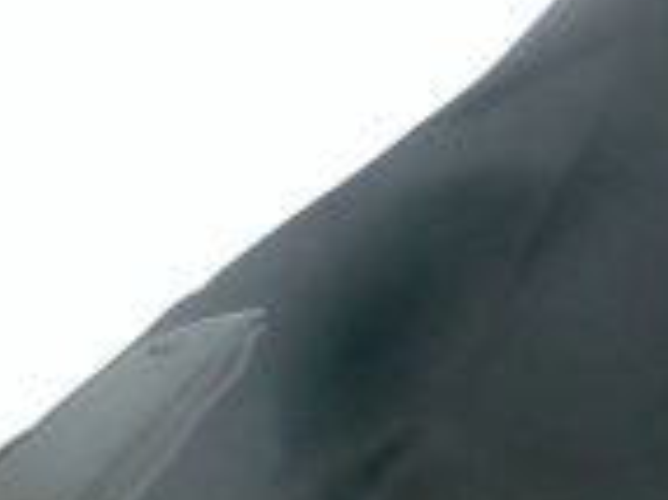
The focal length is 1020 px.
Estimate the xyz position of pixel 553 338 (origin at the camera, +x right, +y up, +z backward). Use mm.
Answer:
(38, -15, -174)

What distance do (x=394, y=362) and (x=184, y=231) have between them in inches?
2.32

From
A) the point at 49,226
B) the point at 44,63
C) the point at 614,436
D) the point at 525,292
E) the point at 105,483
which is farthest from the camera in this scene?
the point at 44,63

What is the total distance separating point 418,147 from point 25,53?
11.1cm

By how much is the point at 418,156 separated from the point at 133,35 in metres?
0.092

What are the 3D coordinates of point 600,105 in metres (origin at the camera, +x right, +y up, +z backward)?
(0.056, 0.031, -0.209)

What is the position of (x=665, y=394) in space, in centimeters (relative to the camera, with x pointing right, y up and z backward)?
(5.4, -2.4, -15.9)

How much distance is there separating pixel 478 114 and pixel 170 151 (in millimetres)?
68

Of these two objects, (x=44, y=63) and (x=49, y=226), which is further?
(x=44, y=63)

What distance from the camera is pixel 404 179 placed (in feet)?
0.692

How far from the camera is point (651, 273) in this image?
0.579ft

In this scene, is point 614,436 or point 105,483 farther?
point 614,436

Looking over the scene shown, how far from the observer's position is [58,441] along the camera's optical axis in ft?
0.264

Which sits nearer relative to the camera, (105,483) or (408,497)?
(105,483)

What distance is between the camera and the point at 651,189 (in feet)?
0.623

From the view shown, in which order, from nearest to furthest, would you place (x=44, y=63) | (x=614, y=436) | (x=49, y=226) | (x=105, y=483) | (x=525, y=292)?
(x=105, y=483), (x=614, y=436), (x=525, y=292), (x=49, y=226), (x=44, y=63)

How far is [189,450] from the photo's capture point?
83mm

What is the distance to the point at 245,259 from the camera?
208mm

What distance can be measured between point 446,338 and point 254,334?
86mm

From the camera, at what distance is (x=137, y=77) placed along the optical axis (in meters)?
0.259

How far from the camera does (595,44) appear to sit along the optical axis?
0.223 m

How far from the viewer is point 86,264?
22.0cm

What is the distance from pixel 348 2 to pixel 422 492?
0.138 metres
